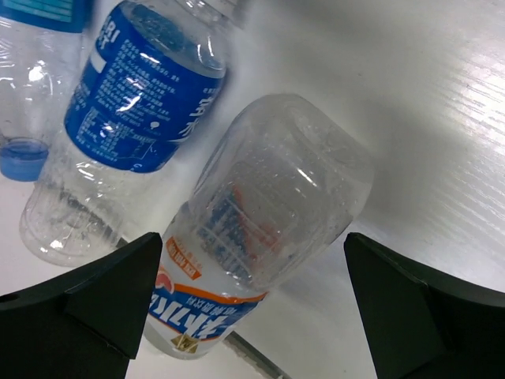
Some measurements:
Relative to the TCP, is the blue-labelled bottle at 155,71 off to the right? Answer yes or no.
no
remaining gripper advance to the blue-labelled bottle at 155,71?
4.8 centimeters
